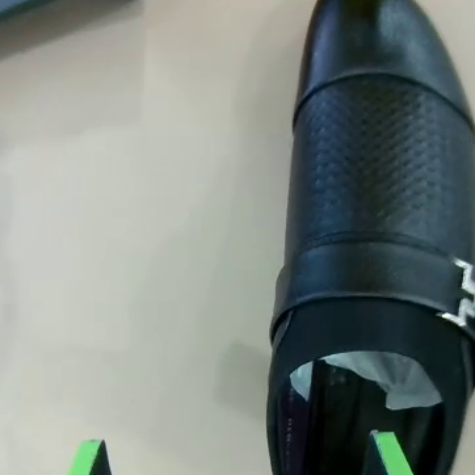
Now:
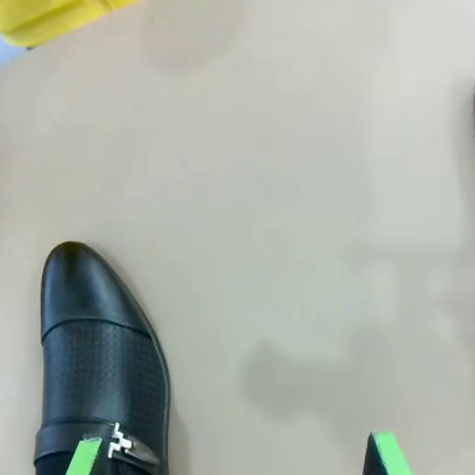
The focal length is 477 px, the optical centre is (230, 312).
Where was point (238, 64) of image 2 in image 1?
out of view
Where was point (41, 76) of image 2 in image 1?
out of view
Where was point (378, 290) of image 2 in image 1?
out of view
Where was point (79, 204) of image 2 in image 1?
out of view
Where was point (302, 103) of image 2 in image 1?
out of view
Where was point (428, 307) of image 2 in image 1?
out of view
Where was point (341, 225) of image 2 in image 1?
out of view
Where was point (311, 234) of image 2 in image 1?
out of view
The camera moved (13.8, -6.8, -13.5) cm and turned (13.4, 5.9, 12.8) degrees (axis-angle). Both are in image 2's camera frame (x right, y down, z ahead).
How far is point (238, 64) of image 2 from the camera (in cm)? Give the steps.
Same point in image 1: out of view, so can't triangulate
Depth by eye ≈ 35.2 cm
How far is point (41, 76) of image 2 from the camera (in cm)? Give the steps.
Same point in image 1: out of view, so can't triangulate
Depth by eye ≈ 38.8 cm
